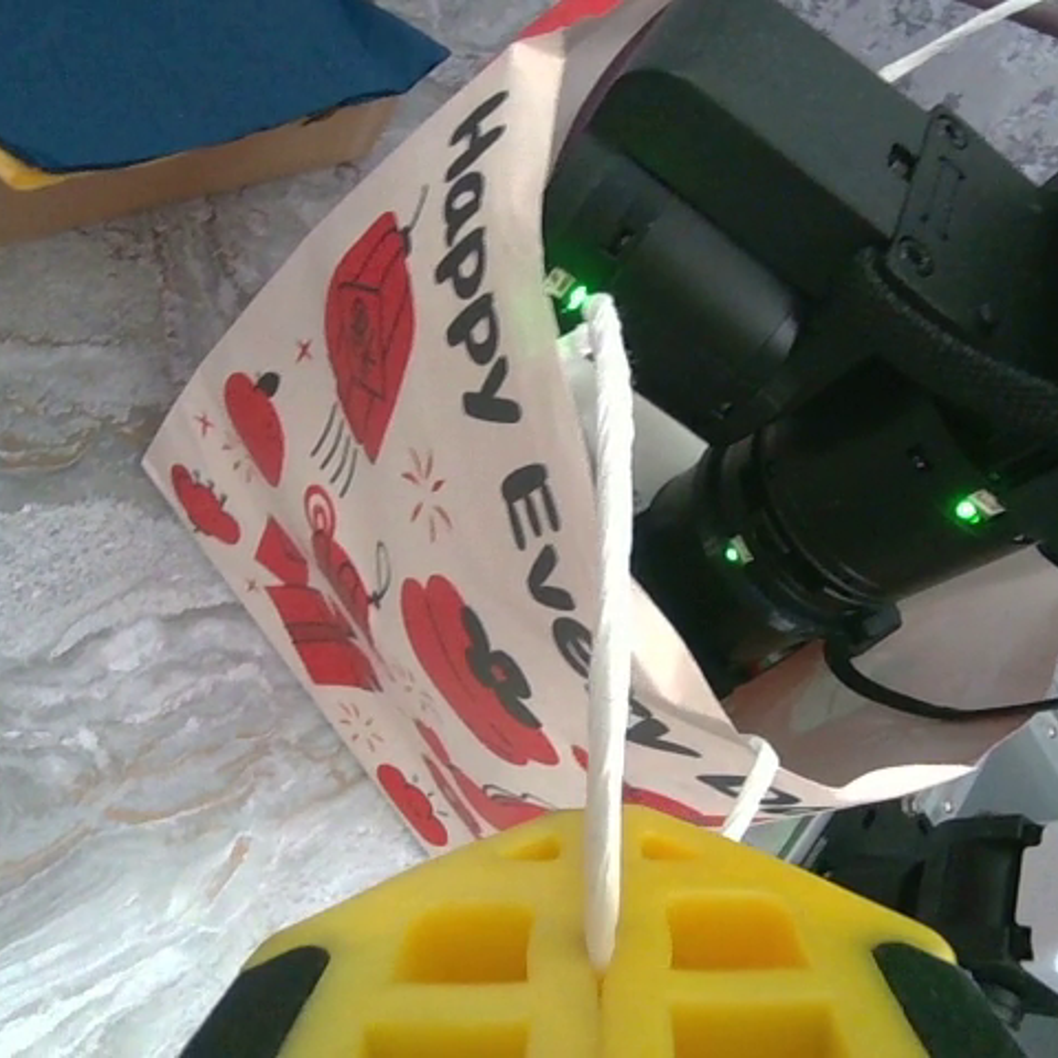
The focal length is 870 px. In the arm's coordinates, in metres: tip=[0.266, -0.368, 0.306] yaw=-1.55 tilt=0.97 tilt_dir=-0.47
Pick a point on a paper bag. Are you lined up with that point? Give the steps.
Paper bag: pixel (426, 589)
Where the gripper would land if it went straight down: (155, 860)
Offset right in the image ~ 0.022 m
Offset up in the image ~ 0.061 m
Image right, in the arm's axes = (cos(yaw), sin(yaw)) = (cos(-1.55), sin(-1.55)) = (0.021, -1.000)
Image up, in the arm's axes = (-sin(yaw), cos(yaw)) = (1.000, 0.021)
Move = offset right * image right + offset up * image up = 0.022 * (0.021, -1.000) + 0.061 * (1.000, 0.021) = (0.061, -0.021) m
New position = tip + move = (0.266, -0.368) + (0.061, -0.021) = (0.327, -0.389) m
Length of the move = sqrt(0.061**2 + (-0.021)**2) = 0.065 m
Lined up (within 0.02 m)? 0.065 >= 0.02, so no
